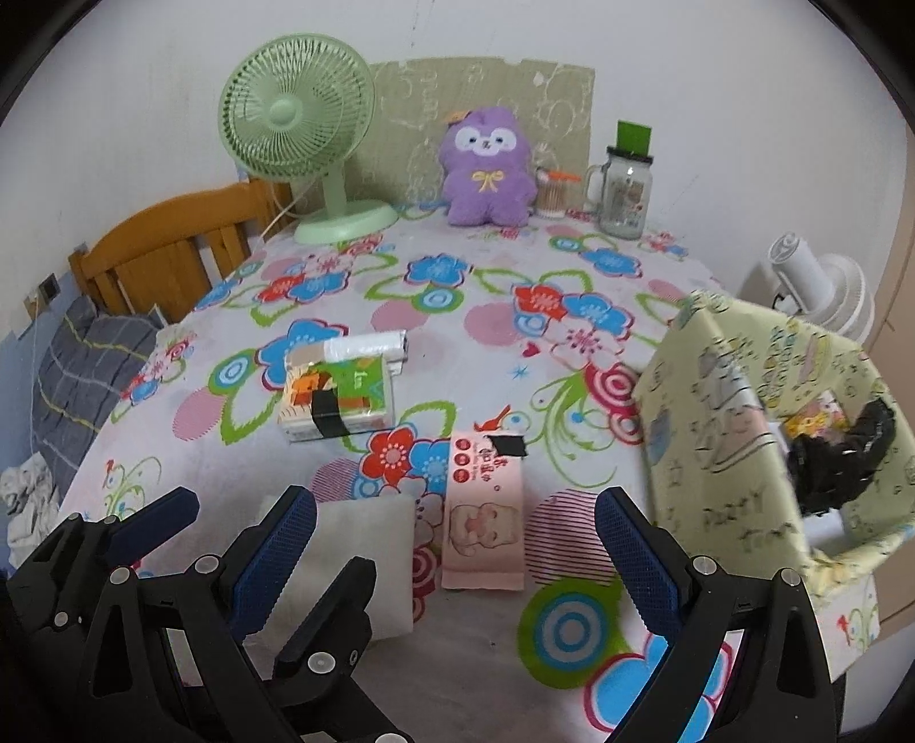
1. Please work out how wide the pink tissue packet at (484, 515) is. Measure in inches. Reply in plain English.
The width of the pink tissue packet at (484, 515) is 1.6 in.
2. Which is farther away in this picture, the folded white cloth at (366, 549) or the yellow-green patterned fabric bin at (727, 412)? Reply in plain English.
Of the folded white cloth at (366, 549) and the yellow-green patterned fabric bin at (727, 412), the one farther from the camera is the folded white cloth.
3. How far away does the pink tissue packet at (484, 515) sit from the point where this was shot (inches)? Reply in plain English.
The estimated depth of the pink tissue packet at (484, 515) from the camera is 6.7 in.
